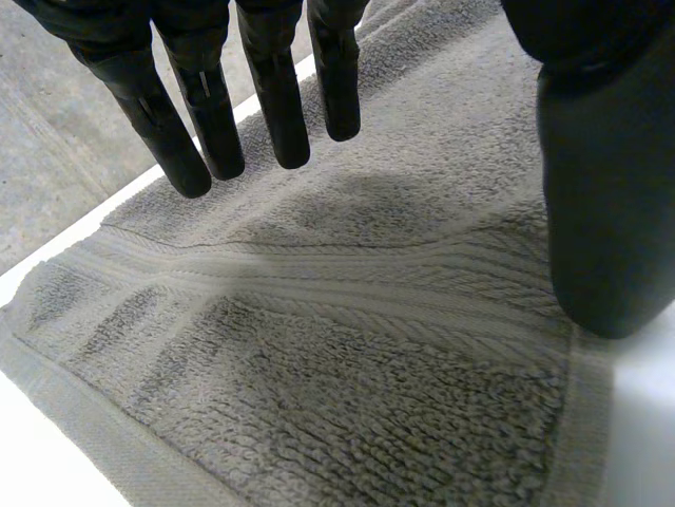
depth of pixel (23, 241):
54 cm
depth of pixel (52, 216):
55 cm
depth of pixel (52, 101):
54 cm
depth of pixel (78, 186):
57 cm
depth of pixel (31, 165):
53 cm
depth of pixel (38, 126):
53 cm
